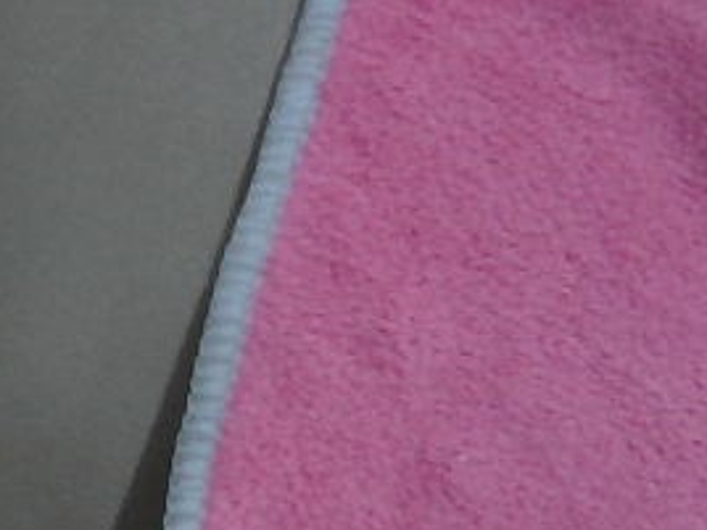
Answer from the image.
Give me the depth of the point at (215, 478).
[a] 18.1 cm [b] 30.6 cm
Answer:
[a]
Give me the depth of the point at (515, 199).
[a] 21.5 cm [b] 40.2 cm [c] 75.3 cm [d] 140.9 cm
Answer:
[a]
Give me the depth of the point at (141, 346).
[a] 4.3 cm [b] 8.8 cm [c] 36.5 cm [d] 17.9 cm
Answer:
[d]
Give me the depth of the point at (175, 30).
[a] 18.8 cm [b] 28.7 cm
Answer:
[a]
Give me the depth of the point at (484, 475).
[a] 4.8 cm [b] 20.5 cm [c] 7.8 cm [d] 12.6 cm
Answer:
[b]
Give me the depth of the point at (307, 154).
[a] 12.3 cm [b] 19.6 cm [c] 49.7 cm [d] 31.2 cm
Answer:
[b]
